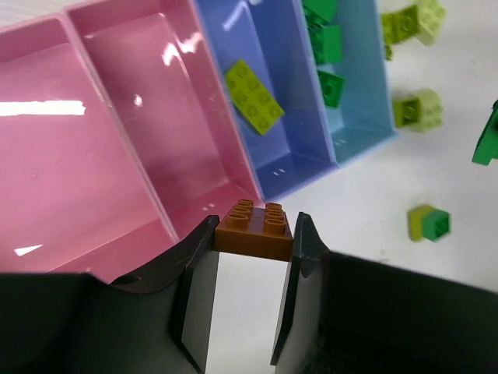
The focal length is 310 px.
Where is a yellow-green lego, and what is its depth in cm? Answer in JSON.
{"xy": [257, 104], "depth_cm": 27.7}
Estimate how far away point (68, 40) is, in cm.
22.1
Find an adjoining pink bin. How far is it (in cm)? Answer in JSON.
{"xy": [148, 47], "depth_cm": 24.7}
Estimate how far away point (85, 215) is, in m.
0.260
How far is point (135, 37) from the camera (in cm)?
24.2
